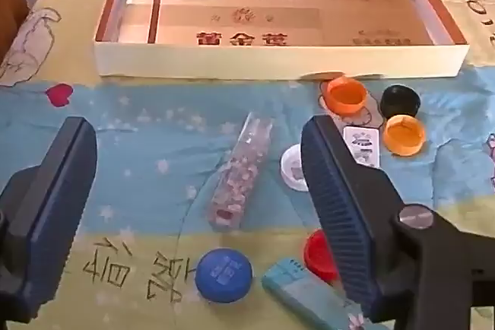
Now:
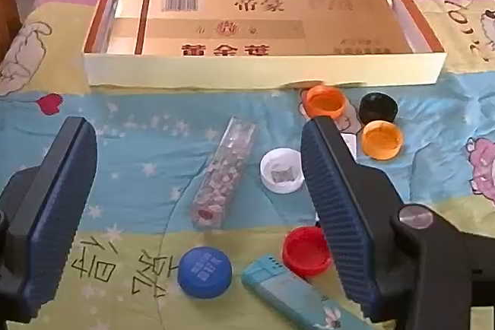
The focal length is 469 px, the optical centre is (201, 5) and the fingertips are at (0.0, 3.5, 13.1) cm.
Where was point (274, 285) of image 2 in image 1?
[296, 289]
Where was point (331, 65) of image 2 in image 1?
[351, 56]
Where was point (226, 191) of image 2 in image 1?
[246, 190]
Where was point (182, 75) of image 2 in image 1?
[197, 65]
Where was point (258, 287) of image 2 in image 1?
[279, 291]
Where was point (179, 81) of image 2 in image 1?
[194, 71]
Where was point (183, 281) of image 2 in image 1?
[201, 285]
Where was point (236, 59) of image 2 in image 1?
[253, 49]
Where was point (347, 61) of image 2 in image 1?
[367, 52]
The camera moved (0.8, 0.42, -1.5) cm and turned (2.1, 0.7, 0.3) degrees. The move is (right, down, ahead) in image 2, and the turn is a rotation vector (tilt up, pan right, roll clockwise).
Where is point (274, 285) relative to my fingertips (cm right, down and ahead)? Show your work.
Same point in image 1: (296, 289)
Lens distortion: too large to triangulate
Depth ~ 21.8 cm
Right of the camera ~ 4.0 cm
Down from the camera ~ 15.1 cm
Offset = (right, down, depth) - fingertips = (4.0, 15.1, 21.8) - (0.0, 3.5, 13.1) = (4.0, 11.6, 8.7) cm
Between the fingers? no
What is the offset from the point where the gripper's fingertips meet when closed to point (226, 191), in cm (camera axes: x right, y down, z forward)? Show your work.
Same point in image 1: (246, 190)
Lens distortion: large, but it mostly cancels out here
Corrected for the turn = (246, 190) rotated by (-2.1, -0.7, -0.3) degrees = (242, 210)
Shift in y = 210 - 191 = 19 px
Pixels from centre = 210 - 5 = 205 px
Depth = (focal length * move down - pixels from centre * move ahead) / shift = (469 * 0.42 - 205 * (-1.5)) / 19 = (196.98 - (-307.5)) / 19 = 504.48 / 19 = 26.6 cm
Right of the camera ~ 1.5 cm
Down from the camera ~ 11.2 cm
Offset = (right, down, depth) - fingertips = (1.5, 11.2, 26.6) - (0.0, 3.5, 13.1) = (1.5, 7.7, 13.5) cm
Between the fingers? no
